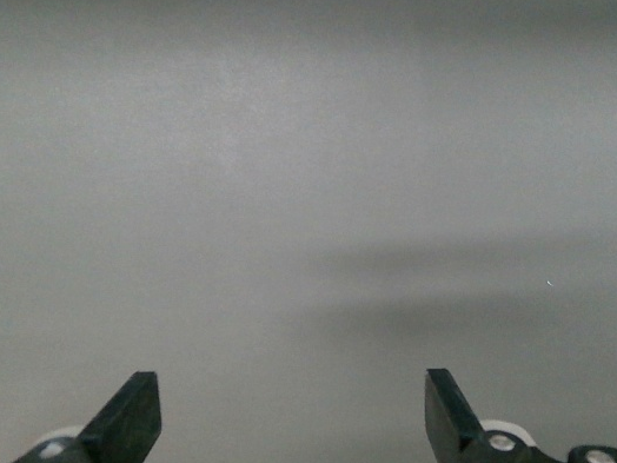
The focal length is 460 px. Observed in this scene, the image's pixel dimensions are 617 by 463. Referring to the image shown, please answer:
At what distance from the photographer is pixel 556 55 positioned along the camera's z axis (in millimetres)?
469

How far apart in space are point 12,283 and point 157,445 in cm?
25.3

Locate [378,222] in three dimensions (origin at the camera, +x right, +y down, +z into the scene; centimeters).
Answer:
(7.7, -1.0, 50.1)

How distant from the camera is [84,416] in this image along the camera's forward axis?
54.8 centimetres

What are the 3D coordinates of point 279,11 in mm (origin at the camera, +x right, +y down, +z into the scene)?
(-30, -229, 472)

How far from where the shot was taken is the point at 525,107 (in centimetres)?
47.8

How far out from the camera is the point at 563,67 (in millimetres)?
470

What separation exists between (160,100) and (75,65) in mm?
96

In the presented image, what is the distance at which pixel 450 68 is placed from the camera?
0.474m

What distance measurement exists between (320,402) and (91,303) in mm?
288

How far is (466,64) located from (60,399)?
59.8cm

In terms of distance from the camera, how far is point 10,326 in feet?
1.750

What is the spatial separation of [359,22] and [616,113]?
0.292 meters

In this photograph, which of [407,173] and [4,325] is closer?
[407,173]

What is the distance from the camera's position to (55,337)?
0.534 metres

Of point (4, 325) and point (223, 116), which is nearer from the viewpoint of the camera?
point (223, 116)

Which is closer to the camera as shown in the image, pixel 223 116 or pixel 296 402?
pixel 223 116

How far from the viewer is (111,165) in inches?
19.73

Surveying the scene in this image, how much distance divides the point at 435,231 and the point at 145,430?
410mm

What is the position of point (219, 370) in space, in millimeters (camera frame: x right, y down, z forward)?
(-103, 161, 533)

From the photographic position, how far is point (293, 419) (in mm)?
540
